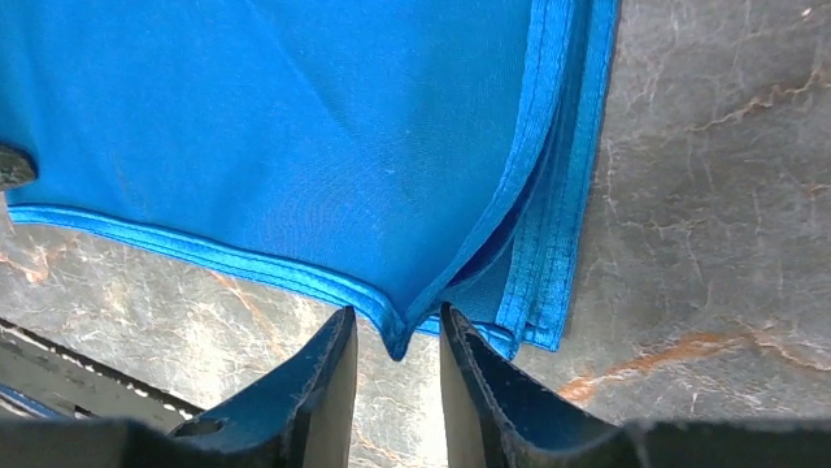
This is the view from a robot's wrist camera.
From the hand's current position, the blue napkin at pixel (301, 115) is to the left.
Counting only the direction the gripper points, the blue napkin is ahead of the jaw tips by 5.9 cm.
